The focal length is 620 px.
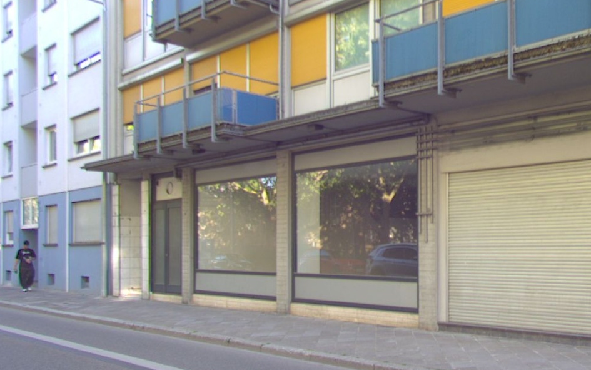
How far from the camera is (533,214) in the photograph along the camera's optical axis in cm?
887

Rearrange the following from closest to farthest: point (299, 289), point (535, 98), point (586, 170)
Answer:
point (586, 170)
point (535, 98)
point (299, 289)

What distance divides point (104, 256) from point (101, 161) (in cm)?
297

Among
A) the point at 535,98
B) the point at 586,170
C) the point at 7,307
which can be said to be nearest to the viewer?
the point at 586,170

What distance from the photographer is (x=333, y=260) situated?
19.3 m

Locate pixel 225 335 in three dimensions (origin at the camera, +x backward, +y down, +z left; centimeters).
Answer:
(-1114, 256, 119)

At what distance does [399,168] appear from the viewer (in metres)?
12.3

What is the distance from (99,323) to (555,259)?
1028 cm

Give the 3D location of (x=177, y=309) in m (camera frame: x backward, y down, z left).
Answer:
(-15.69, 2.95, 2.78)

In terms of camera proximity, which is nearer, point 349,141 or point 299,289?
point 349,141

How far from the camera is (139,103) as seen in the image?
51.9ft

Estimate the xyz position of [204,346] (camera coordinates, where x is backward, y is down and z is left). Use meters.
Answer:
(-10.64, 2.62, 1.48)

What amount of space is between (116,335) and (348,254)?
29.0 feet

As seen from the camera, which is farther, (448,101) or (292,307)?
(292,307)

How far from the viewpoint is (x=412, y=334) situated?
10023mm

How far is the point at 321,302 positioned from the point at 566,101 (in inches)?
244

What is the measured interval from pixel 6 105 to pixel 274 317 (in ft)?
66.7

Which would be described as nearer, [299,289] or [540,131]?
[540,131]

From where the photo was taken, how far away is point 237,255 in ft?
56.4

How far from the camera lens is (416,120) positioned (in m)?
10.6

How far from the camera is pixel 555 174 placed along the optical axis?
28.3ft

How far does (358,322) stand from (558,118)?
5287mm

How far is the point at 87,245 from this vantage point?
2169 centimetres
